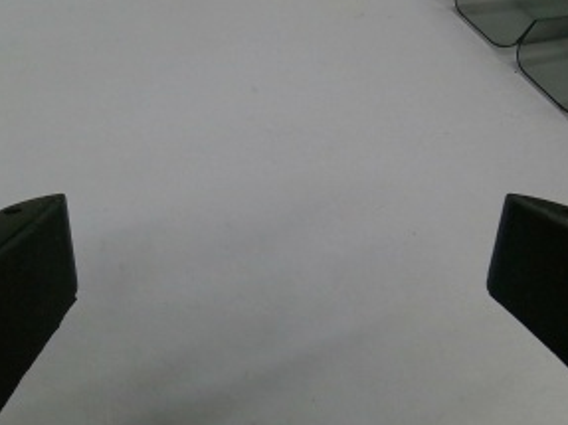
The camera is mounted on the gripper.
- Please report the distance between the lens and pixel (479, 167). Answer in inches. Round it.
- 8 inches, roughly.
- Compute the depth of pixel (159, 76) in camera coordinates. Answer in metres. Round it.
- Roughly 0.19 metres.
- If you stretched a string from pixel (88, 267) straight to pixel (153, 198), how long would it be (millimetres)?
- Close to 34 millimetres.
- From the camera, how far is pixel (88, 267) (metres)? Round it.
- Roughly 0.13 metres from the viewpoint.
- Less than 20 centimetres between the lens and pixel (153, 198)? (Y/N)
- Y
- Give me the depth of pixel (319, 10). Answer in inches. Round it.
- About 10 inches.
